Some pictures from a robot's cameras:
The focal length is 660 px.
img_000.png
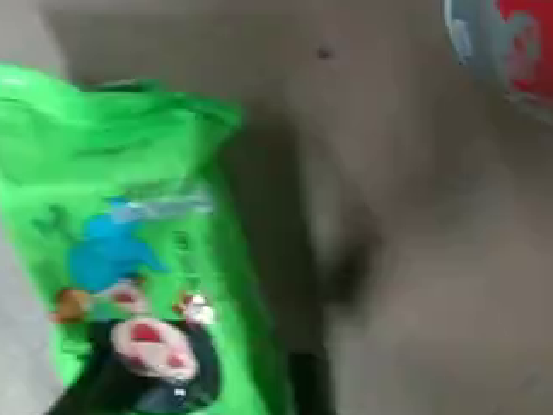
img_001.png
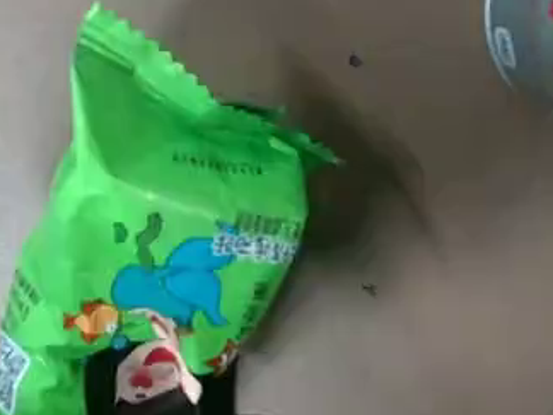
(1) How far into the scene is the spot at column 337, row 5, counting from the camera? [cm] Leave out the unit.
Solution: 14
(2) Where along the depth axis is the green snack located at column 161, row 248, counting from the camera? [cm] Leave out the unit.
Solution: 12
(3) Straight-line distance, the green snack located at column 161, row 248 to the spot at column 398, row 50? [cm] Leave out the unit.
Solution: 7
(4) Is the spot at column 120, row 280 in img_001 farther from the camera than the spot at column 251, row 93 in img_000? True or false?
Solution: false
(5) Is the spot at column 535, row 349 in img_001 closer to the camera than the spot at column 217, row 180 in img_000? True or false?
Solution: false
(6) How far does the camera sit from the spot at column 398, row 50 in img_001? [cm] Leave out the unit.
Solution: 15
